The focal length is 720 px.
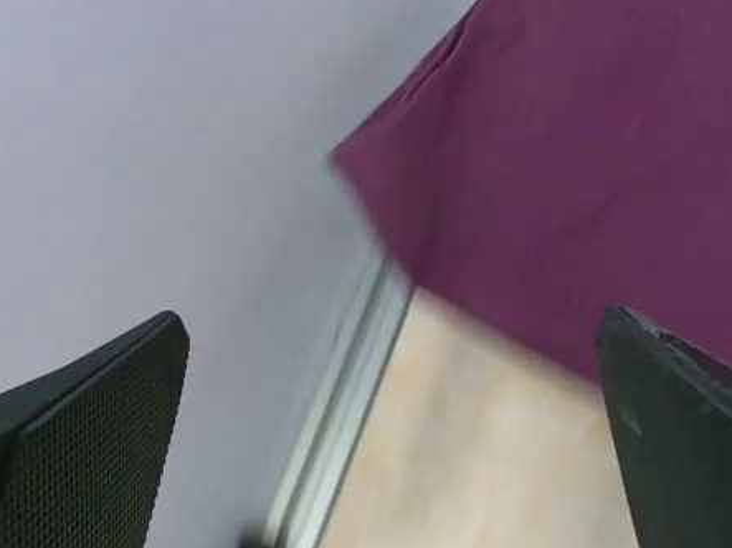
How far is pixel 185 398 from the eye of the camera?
33.6cm

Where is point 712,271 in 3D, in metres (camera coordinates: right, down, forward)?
(0.161, -0.001, 0.324)

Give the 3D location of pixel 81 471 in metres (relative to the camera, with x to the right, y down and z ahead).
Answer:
(-0.039, 0.027, 0.102)

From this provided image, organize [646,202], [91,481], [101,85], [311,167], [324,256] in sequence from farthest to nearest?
[324,256] > [311,167] > [646,202] > [101,85] > [91,481]

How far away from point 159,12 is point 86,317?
0.406ft

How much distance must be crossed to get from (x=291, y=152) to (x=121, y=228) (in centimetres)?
10.5

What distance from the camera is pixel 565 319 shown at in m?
0.346

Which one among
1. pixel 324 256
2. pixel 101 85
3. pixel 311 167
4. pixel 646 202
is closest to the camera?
pixel 101 85

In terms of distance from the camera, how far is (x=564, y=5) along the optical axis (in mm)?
401

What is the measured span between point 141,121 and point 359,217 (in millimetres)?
165

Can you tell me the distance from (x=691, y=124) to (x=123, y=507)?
0.329m

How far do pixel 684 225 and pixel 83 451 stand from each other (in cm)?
30.7

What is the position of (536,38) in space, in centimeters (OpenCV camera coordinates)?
(9.8, -13.5, 39.9)

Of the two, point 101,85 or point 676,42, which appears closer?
point 101,85

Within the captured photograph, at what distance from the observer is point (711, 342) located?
1.031 feet

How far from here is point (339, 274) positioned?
41.2 centimetres

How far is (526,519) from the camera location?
0.322m

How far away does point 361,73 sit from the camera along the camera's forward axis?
39.4 cm

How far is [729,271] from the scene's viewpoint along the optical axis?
0.321 m

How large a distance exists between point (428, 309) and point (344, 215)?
0.076 m

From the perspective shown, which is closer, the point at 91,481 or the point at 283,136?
the point at 91,481

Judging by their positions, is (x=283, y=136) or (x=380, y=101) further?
(x=380, y=101)

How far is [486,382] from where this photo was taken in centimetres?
35.1
